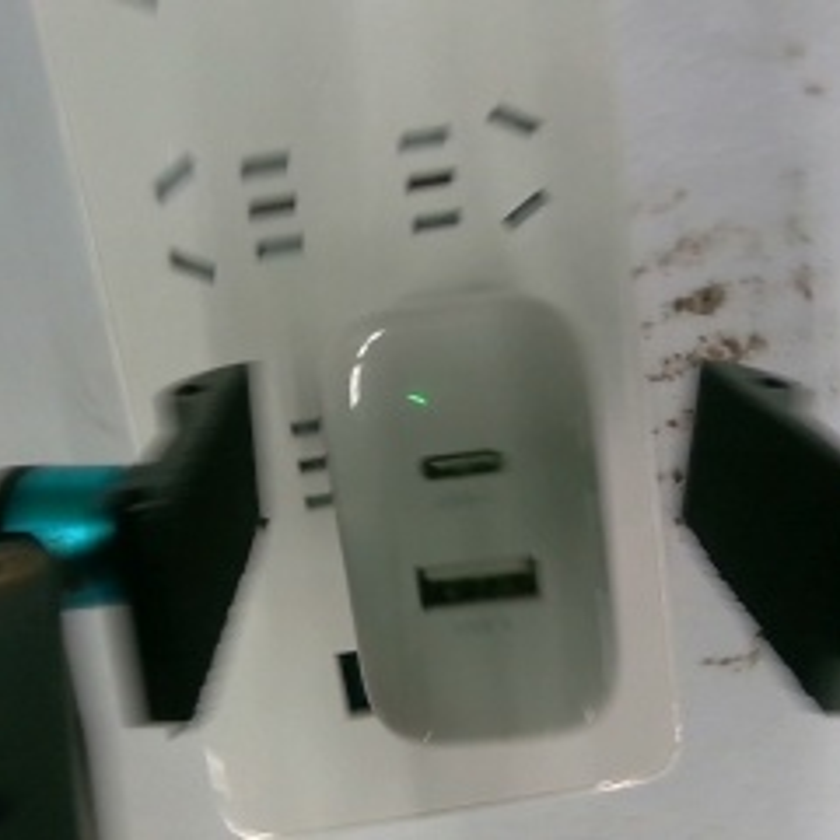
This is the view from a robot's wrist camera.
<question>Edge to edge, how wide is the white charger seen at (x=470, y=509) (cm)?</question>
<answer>Around 4.1cm.</answer>
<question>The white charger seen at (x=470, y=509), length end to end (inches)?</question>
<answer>Around 2.9in.</answer>
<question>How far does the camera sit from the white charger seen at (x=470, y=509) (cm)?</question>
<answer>Around 11.9cm.</answer>
